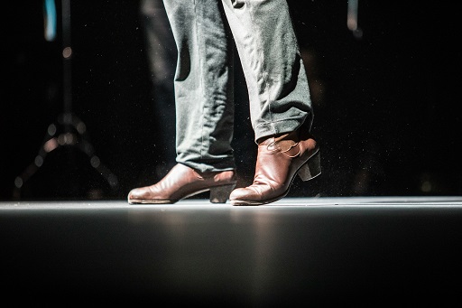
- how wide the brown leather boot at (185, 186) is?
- The brown leather boot at (185, 186): about 0.08 m.
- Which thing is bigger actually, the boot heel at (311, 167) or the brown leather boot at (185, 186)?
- The brown leather boot is larger.
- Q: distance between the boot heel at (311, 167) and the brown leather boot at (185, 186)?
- Close to 0.34 m.
